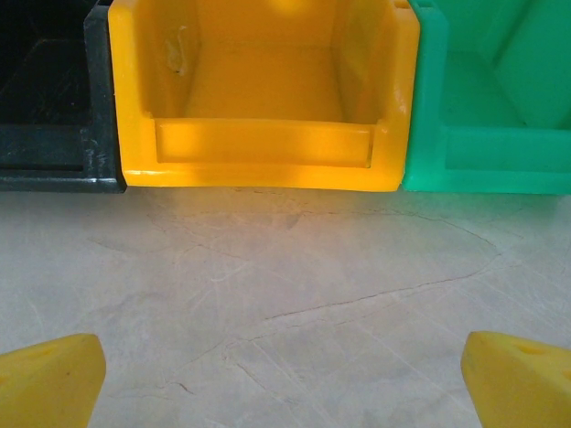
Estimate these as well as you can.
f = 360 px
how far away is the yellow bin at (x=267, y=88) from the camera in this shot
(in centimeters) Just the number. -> 24.2
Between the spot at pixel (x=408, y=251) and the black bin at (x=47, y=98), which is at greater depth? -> black bin at (x=47, y=98)
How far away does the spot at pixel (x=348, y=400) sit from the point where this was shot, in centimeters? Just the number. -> 13.2
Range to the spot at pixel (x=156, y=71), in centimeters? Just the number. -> 16.1
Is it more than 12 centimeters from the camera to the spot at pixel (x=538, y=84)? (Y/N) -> Y
